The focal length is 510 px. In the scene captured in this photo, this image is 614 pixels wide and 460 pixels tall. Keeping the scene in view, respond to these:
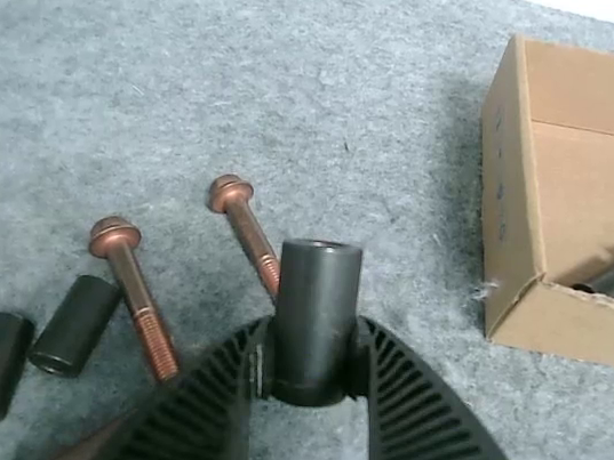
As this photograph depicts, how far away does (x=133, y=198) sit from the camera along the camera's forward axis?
0.24m

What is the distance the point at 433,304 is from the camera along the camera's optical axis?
0.22 meters

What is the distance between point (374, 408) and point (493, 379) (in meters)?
0.12

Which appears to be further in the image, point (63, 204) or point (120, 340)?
point (63, 204)

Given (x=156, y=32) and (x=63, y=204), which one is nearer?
(x=63, y=204)

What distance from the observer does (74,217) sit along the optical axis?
232mm

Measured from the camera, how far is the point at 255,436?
0.585ft

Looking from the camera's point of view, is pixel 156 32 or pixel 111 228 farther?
pixel 156 32

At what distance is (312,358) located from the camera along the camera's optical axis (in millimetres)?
121

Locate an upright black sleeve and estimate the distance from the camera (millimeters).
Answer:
(319, 295), 121 millimeters

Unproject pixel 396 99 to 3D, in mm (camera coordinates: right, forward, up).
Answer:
(53, 302, 77)

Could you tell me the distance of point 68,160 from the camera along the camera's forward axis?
25.3cm

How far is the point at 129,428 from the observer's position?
8.4 centimetres

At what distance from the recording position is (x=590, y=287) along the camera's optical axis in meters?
0.21

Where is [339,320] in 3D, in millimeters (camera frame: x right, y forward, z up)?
(8, 123, -22)

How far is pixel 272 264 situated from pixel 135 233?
5.9 cm

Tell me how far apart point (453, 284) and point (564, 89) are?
135 mm

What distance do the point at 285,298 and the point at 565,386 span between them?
0.14 meters
